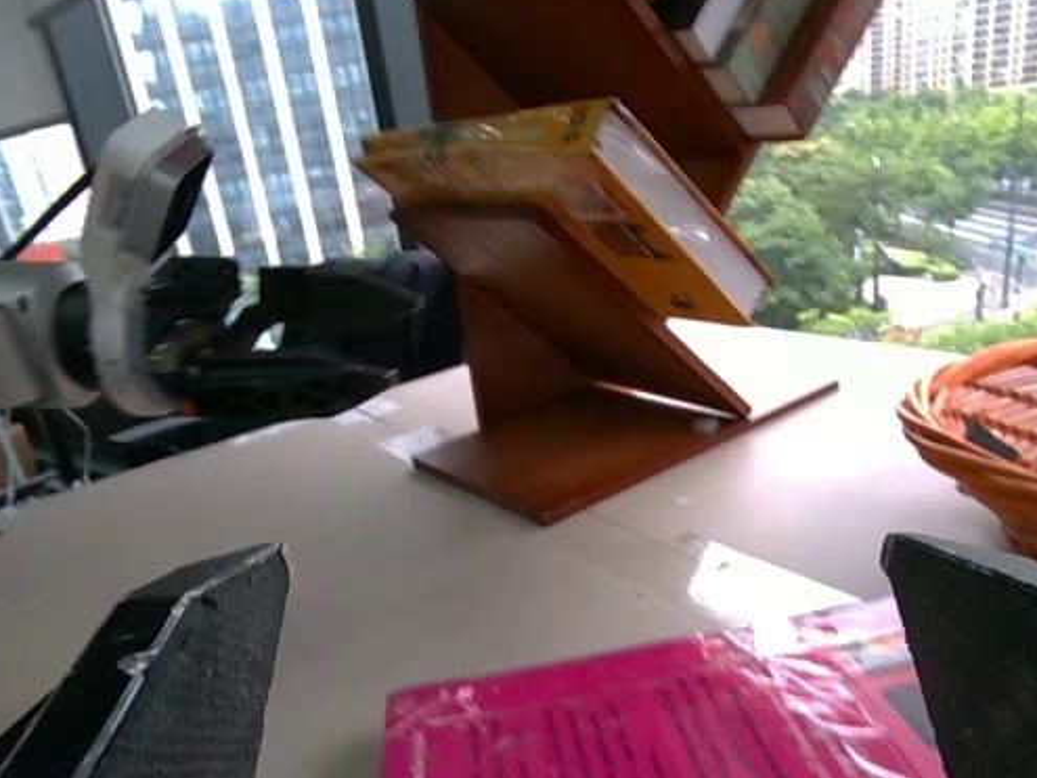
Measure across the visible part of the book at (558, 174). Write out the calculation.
True span ~ 17.4 cm
Edge pixels: (436, 123), (757, 258)
Span in pixels = sqrt((757 - 436)**2 + (258 - 123)**2) = 348 px
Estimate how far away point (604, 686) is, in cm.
26.0
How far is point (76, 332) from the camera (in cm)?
34.1
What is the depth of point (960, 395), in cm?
36.6
